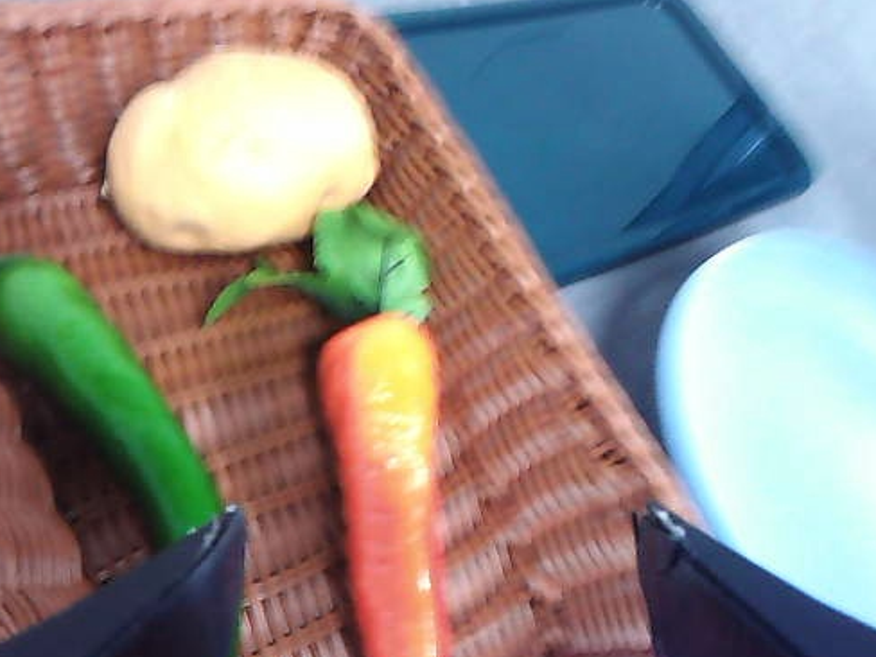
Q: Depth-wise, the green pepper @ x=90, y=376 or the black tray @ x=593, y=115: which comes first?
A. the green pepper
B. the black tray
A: A.
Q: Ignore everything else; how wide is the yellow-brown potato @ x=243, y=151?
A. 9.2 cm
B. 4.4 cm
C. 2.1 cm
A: A.
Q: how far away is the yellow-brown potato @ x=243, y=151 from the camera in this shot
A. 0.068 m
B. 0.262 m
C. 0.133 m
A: B.
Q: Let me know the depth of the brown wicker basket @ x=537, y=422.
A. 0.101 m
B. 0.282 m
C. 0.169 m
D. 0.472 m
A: B.
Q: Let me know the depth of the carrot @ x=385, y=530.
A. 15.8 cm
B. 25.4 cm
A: B.
